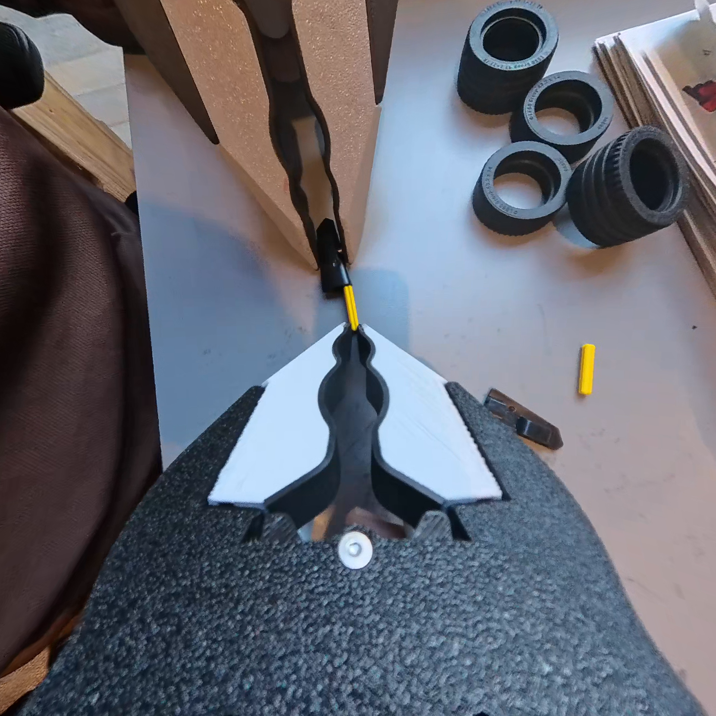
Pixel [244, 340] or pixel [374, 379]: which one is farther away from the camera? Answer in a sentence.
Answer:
Between pixel [244, 340] and pixel [374, 379], the greater distance from the camera belongs to pixel [244, 340].
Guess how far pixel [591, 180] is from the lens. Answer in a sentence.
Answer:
The distance between the camera and pixel [591, 180] comes out to 129 mm.
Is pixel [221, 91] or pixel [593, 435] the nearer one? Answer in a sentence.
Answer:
Of pixel [221, 91] and pixel [593, 435], the shallower in depth is pixel [221, 91].
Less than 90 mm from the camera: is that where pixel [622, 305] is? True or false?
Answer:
False
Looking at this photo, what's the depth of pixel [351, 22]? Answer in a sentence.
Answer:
Looking through the camera, pixel [351, 22] is about 101 mm away.
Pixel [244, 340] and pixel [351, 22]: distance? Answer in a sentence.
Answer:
As the crow flies, pixel [244, 340] to pixel [351, 22] is 132 mm.
